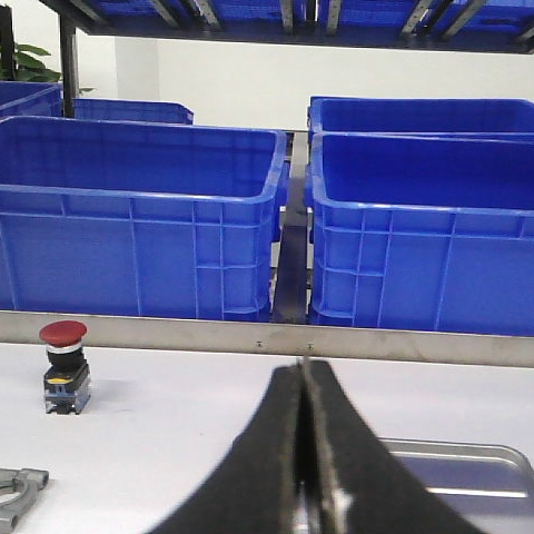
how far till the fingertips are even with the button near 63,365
approximately 31.2 cm
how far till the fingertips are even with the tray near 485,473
approximately 24.5 cm
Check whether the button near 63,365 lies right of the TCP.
no
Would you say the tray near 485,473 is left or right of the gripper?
right
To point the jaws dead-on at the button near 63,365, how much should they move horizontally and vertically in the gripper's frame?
20.2 cm to the left, then 18.5 cm down
